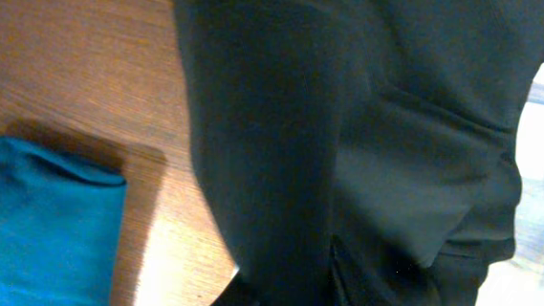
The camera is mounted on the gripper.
Looking down the gripper's axis, how far ahead of the tips is the teal garment @ 60,193? No need to be exact. Reply in plain English. 160 mm or so.
left/right distance from the fingertips to the teal garment @ 60,193
No need to be exact. Reply in plain English. 223 mm left to line up with the teal garment @ 60,193.
